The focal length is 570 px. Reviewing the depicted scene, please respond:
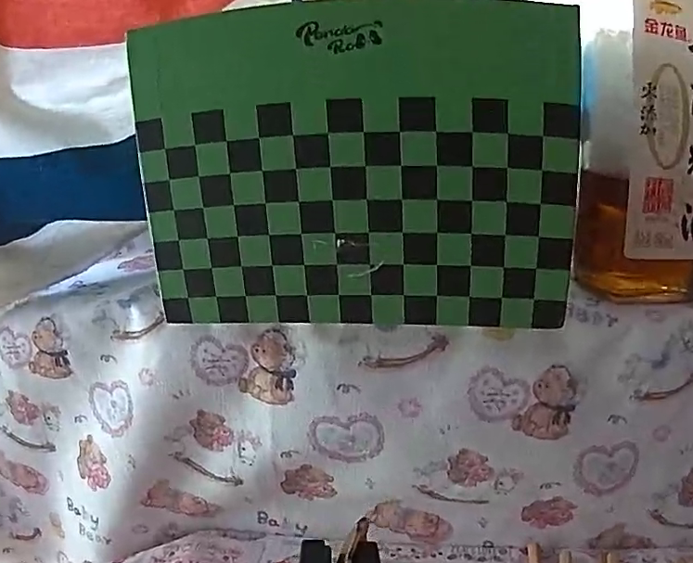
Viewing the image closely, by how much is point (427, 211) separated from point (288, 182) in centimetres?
5.4

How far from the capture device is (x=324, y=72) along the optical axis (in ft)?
0.663

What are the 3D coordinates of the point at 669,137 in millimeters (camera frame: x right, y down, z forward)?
(144, -73, 225)

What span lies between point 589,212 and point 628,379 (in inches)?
3.20

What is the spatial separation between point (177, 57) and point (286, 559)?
0.849ft

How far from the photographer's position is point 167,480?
0.294m

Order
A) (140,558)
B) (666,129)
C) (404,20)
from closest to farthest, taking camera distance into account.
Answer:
1. (404,20)
2. (666,129)
3. (140,558)

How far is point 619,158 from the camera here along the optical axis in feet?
0.772

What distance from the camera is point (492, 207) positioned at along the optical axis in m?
0.212

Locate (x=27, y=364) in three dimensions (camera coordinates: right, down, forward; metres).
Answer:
(-0.183, 0.040, 0.289)

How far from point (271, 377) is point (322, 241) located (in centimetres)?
7.8

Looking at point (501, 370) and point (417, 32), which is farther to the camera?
point (501, 370)

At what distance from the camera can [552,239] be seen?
8.37 inches

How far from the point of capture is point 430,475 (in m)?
0.269

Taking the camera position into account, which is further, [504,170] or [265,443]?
[265,443]

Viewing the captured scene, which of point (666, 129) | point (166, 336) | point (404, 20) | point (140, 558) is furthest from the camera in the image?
point (140, 558)

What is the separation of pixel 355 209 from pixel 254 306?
6.1 cm

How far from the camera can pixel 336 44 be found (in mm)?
198

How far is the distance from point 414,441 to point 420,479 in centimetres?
2.5

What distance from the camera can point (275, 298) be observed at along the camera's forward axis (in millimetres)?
237

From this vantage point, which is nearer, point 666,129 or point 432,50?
point 432,50

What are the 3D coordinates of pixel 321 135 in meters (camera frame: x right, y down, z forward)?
(-0.009, -0.055, 0.211)

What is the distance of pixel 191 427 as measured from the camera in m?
0.280
